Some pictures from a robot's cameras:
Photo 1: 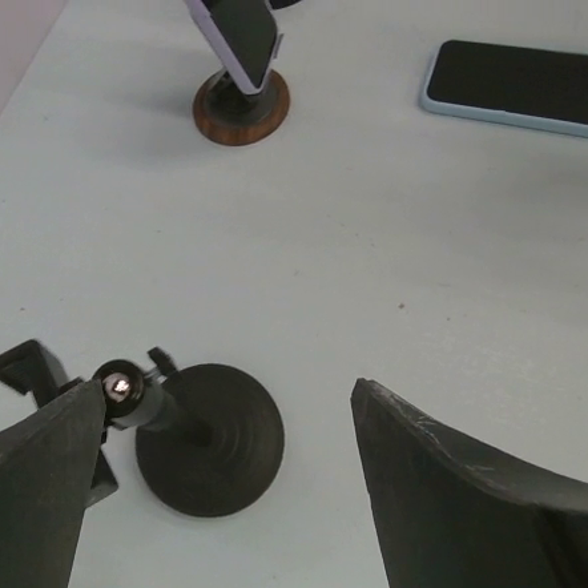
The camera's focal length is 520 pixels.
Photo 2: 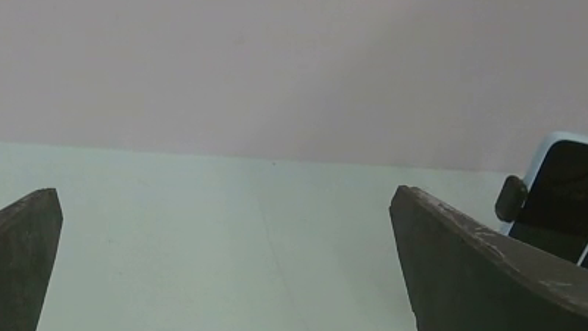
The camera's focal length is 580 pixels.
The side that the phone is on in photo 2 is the right.
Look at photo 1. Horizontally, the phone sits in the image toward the right.
